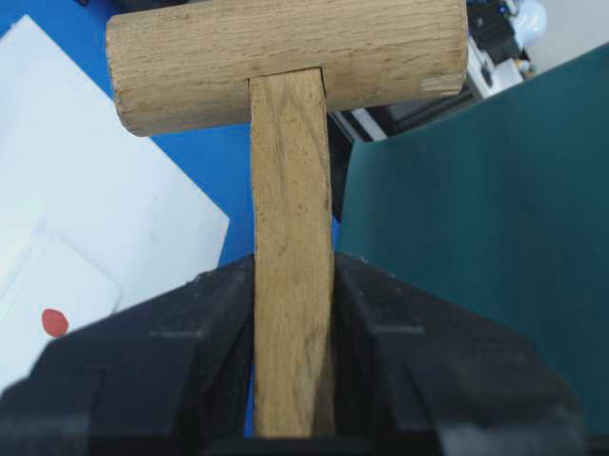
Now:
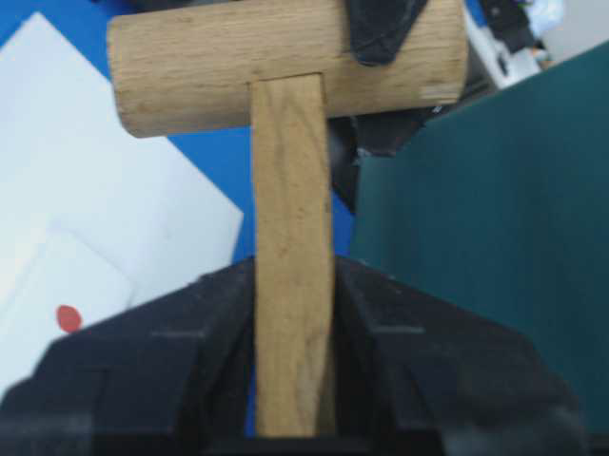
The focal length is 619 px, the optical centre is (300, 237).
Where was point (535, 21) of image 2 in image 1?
[519, 32]
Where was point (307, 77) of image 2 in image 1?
[307, 72]
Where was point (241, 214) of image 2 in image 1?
[227, 219]
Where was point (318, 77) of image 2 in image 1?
[317, 71]
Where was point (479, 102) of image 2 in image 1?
[465, 109]
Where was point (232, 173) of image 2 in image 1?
[220, 178]
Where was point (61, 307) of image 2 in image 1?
[47, 311]
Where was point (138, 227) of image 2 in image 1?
[125, 231]
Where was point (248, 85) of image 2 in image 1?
[248, 81]
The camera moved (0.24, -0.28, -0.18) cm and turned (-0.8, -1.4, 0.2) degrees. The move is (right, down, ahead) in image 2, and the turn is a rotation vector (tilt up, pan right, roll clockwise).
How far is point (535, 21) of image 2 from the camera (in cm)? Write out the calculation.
Match in image 1: (519, 32)
Lens distortion: small
Corrected for the turn = (519, 32) rotated by (0.8, 1.4, -0.2) degrees = (537, 20)
Disparity in x = 537 - 535 = 2 px, too small to triangulate
Depth by eye: about 167.3 cm
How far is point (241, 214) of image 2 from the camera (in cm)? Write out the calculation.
Match in image 1: (227, 219)
Lens distortion: small
Corrected for the turn = (227, 219) rotated by (0.8, 1.4, -0.2) degrees = (242, 211)
Disparity in y = 211 - 214 = -3 px, too small to triangulate
Depth by eye: about 54.8 cm
